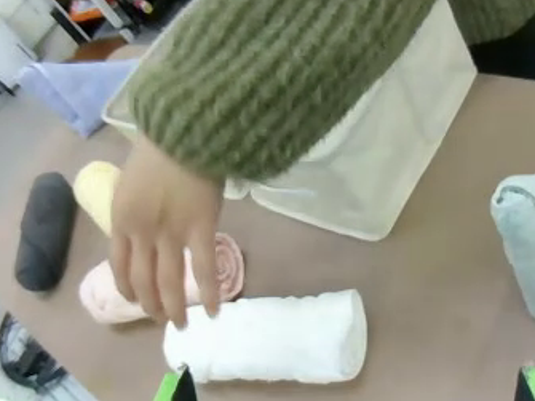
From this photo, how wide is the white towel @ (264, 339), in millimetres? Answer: about 83 mm
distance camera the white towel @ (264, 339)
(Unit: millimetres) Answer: about 550 mm
